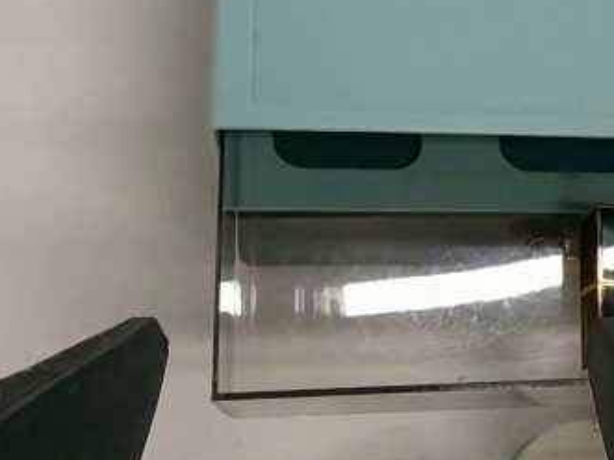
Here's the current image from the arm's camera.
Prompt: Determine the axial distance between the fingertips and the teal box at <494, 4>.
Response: Roughly 18 cm.

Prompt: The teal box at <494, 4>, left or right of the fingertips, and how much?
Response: Around 4 cm right.

